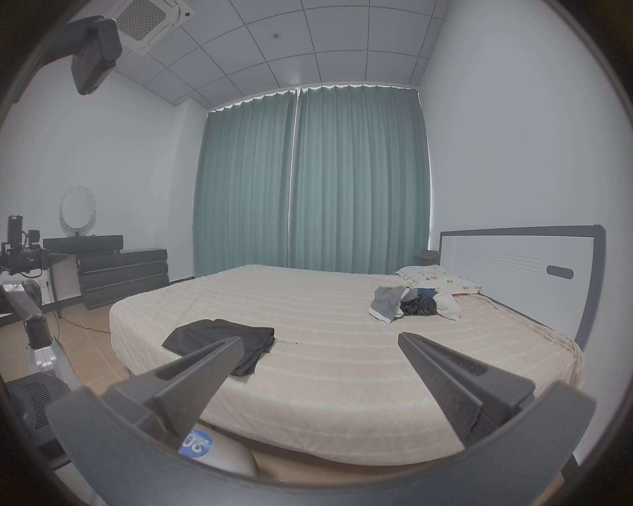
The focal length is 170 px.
Of pixel (x=356, y=301) and pixel (x=173, y=192), which sits deeper in the scene? pixel (x=173, y=192)
what's the real distance pixel (x=227, y=253) to pixel (x=343, y=96)
Use centimetres. about 269 centimeters
Estimate how far from the lens pixel (x=343, y=96) is. Use centimetres. about 178 centimeters
How far away does pixel (x=173, y=288) sit from the point where this was shot, in centimetres? about 83 centimeters
depth of pixel (x=207, y=368)
Use centimetres. about 6 centimeters
Report the point-to-point distance between pixel (x=233, y=134) and pixel (x=173, y=192). Use centimetres. about 122 centimeters
